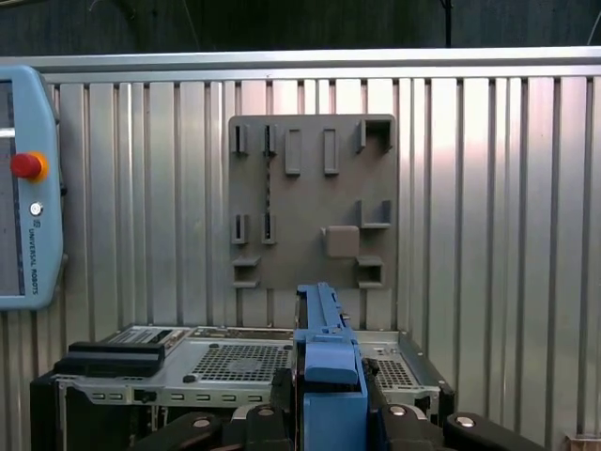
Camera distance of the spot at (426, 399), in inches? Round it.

The spot at (426, 399) has a depth from the camera of 12 in.

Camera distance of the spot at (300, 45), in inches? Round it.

The spot at (300, 45) has a depth from the camera of 50 in.

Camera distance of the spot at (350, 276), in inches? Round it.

The spot at (350, 276) has a depth from the camera of 18 in.

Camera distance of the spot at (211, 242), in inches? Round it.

The spot at (211, 242) has a depth from the camera of 19 in.

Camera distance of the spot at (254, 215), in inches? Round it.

The spot at (254, 215) has a depth from the camera of 18 in.

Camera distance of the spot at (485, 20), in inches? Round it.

The spot at (485, 20) has a depth from the camera of 49 in.

